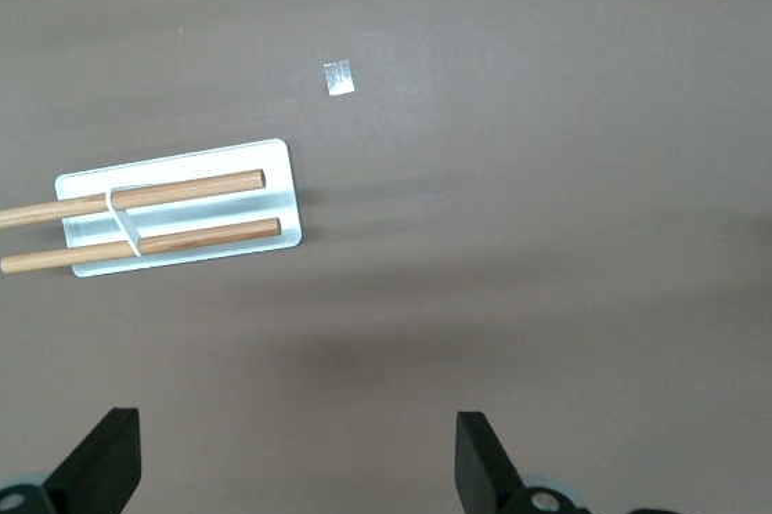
For the fingertips to meet the small white scrap, what sideways, vertical and forward/back shift is required? I need it in m. Reply in plain English.
=> Roughly 0.015 metres right, 0.161 metres up and 0.361 metres forward.
